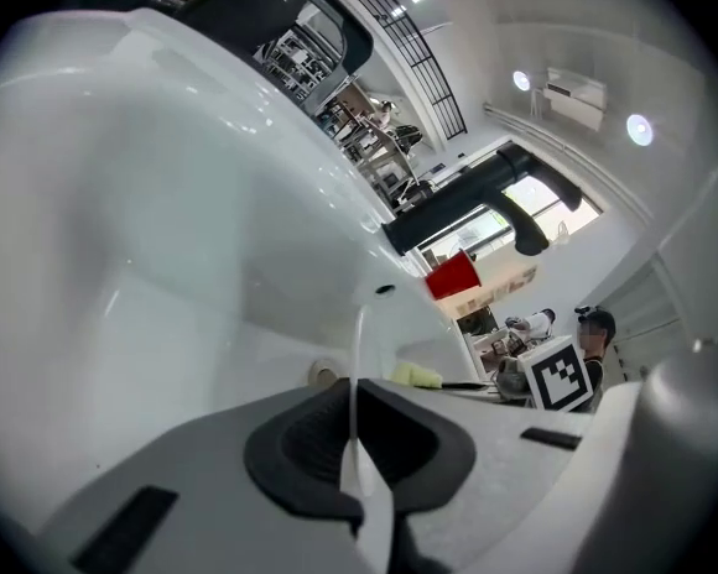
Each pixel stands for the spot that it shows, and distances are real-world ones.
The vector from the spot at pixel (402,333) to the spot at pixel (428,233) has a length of 6.6 in.
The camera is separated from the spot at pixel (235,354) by 5.2 in.
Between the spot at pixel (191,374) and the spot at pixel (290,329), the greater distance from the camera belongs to the spot at pixel (290,329).
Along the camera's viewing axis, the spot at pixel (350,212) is 5.6 in out.
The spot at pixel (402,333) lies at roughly 11.6 in from the camera.
